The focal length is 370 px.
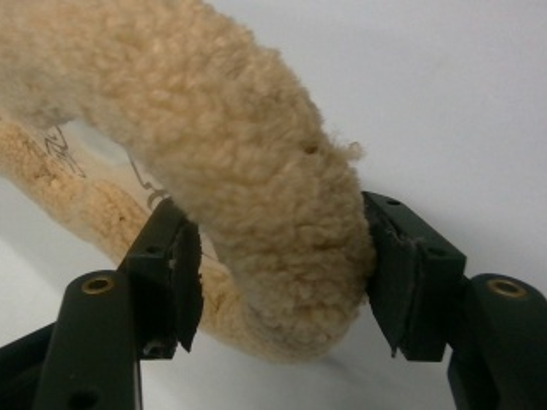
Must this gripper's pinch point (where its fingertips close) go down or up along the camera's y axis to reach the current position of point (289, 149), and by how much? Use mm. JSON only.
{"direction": "up", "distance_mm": 18}

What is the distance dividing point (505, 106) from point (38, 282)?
0.25 metres

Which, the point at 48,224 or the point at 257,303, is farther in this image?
the point at 48,224

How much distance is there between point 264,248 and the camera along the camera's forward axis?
78mm

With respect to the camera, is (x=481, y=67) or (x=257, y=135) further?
(x=481, y=67)

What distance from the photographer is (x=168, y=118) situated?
7.0 centimetres

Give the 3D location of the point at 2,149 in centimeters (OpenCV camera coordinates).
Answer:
(-13.9, -2.8, 17.7)

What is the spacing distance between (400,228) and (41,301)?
17.6 cm

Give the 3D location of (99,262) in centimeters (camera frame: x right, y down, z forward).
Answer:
(-8.9, 2.9, 18.2)

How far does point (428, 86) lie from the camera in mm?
208

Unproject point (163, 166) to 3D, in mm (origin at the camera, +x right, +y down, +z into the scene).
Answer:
(-22, -8, 72)

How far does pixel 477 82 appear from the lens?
205 millimetres

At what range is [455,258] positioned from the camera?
0.07 meters

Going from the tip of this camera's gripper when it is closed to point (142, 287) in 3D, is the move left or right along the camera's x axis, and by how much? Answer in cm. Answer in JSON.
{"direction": "left", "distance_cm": 2.5}

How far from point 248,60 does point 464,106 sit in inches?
6.40

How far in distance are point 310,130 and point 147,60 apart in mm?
35

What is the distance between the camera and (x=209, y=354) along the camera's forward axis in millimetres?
154

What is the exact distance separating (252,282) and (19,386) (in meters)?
0.05

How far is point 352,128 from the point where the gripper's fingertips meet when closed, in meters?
0.11

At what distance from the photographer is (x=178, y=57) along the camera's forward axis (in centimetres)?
7.0

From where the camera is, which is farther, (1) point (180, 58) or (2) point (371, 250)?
(2) point (371, 250)

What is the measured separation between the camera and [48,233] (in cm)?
19.5

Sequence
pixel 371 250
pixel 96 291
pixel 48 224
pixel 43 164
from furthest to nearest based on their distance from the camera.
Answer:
pixel 48 224, pixel 43 164, pixel 371 250, pixel 96 291

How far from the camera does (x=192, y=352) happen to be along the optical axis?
0.509 ft

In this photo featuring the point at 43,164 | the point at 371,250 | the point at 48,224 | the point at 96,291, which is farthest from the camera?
the point at 48,224

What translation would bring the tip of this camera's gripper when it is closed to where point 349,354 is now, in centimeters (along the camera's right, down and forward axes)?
(3.1, 5.2, 3.5)

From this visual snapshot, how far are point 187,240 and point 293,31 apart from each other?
207mm
